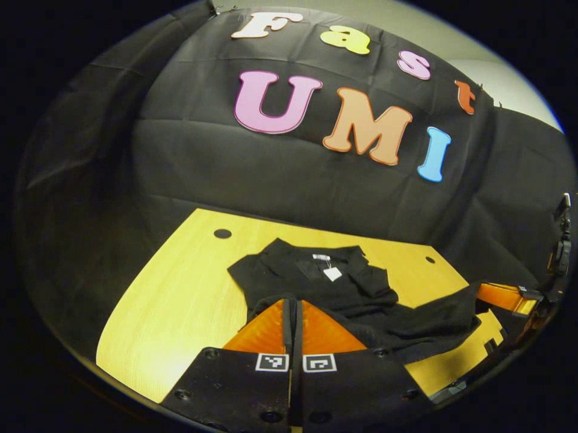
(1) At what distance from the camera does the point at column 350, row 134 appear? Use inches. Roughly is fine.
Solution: 24 inches
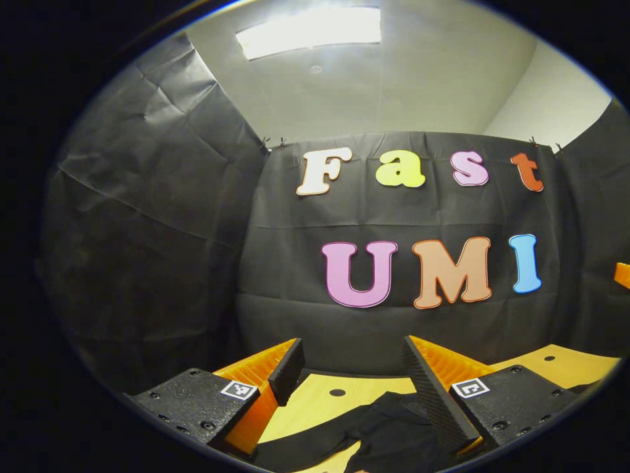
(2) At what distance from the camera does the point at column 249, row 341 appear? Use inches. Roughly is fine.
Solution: 31 inches
